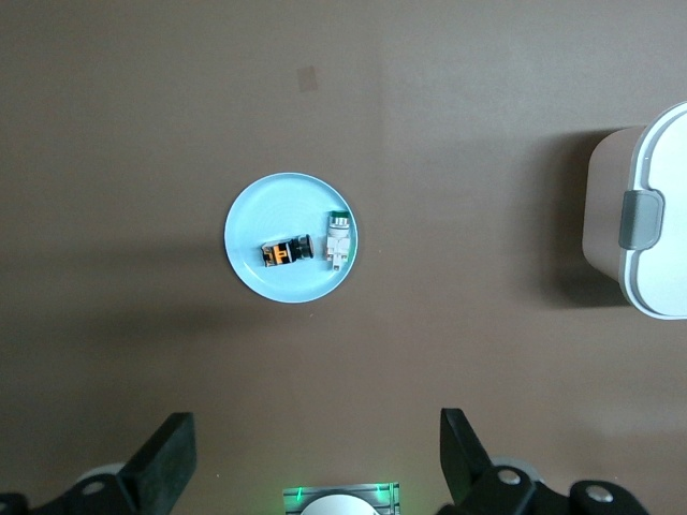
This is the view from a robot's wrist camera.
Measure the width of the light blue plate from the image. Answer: 18.5 centimeters
